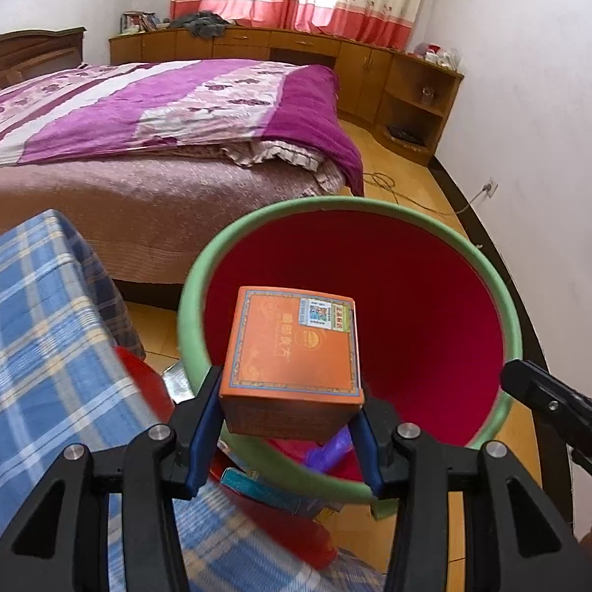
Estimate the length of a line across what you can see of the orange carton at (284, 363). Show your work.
Physical size ~ 4.2 cm
Edges: (226, 358), (358, 370)
Apparent size = sqrt((358 - 226)**2 + (370 - 358)**2) = 133 px
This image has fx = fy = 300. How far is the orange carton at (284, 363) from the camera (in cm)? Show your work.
Distance from the camera = focal length * physical size / apparent size = 300 * 4.2 / 133 = 9.5 cm
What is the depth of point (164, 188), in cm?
53.0
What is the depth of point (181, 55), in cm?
205.0
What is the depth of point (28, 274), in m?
0.204
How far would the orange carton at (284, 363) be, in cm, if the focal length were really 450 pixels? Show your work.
Distance from the camera = focal length * physical size / apparent size = 450 * 4.2 / 133 = 14.2 cm
